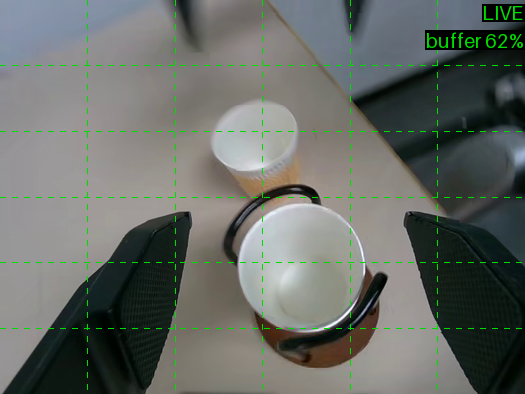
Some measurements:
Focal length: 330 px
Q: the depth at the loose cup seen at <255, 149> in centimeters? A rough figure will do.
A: 32 cm.
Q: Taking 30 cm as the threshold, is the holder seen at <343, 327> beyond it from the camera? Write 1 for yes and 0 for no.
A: 0
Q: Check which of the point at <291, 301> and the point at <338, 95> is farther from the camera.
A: The point at <338, 95>.
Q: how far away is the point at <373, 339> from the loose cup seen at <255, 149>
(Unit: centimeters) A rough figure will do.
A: 20 cm.
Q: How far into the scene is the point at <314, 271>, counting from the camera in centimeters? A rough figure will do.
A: 26 cm.
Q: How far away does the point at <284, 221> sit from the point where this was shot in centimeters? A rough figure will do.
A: 23 cm.
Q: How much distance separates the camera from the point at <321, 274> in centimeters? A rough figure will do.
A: 26 cm.
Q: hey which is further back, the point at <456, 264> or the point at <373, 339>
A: The point at <373, 339>.
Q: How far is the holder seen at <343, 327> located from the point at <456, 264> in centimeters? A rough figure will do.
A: 10 cm.
